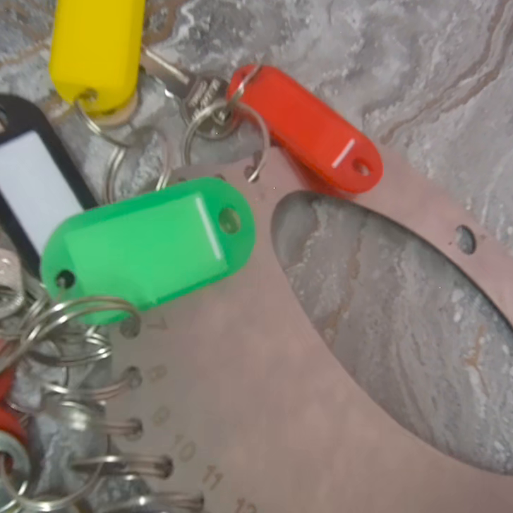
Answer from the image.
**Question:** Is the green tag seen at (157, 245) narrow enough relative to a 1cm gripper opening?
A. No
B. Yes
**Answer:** A

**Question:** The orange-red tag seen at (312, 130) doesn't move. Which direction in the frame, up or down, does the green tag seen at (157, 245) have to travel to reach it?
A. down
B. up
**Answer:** B

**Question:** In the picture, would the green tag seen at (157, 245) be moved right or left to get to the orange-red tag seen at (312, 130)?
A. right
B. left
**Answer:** A

